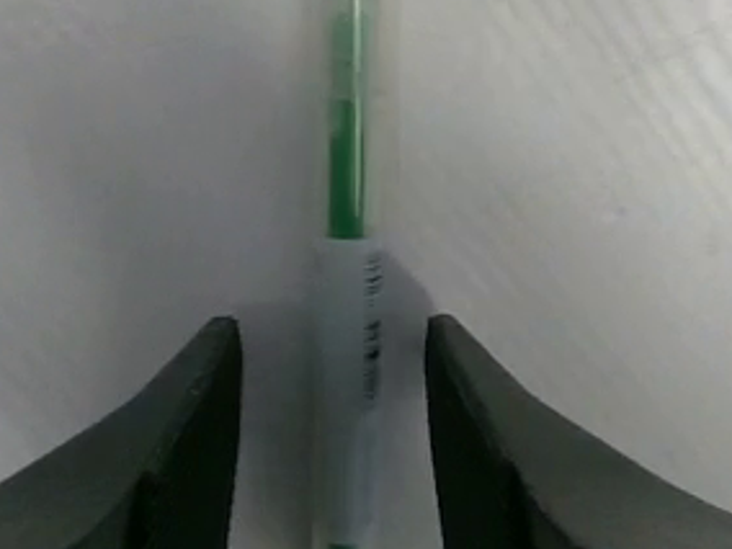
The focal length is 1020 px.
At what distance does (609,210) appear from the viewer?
5.62 inches

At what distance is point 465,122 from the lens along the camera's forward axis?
13.8 centimetres

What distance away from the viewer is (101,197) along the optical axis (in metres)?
0.139

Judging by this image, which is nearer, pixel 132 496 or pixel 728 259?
pixel 132 496

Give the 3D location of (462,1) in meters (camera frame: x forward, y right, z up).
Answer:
(0.132, 0.013, 0.036)

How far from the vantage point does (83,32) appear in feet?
0.431

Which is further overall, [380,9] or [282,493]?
[282,493]

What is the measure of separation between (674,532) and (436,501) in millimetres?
83

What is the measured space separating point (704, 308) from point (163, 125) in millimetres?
81

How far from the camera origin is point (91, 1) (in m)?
0.130

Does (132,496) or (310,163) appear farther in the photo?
(310,163)

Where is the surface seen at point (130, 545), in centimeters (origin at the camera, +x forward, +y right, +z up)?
(8.0, -1.8, -2.1)

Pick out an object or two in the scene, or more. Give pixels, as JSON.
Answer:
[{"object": "clear barrel", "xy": [346, 60]}]

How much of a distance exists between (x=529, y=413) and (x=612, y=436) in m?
0.052

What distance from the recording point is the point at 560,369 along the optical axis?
0.150 m

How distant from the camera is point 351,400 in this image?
0.149 metres

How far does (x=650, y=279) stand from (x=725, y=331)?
1.4 cm

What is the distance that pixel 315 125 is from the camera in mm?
137
